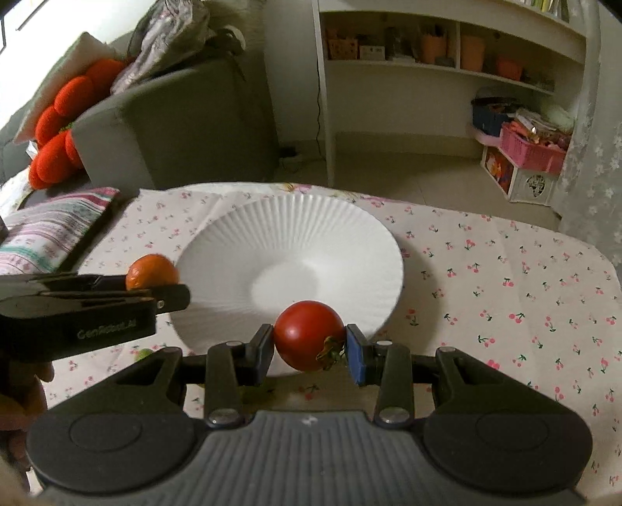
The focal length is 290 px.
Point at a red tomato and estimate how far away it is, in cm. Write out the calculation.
Pixel: (303, 327)
Opposite edges: (290, 365), (326, 305)
Size in pixels = √((326 − 290)² + (365 − 305)²) = 70 px
Physical size ≈ 3.4 cm
Depth = focal length × physical size / size in pixels = 290 × 3.4 / 70 = 14.1 cm
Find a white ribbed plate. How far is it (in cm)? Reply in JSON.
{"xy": [273, 253], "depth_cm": 30.3}
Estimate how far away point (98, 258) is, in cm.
35.9
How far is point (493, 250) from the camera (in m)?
0.290
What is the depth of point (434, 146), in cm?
116.1
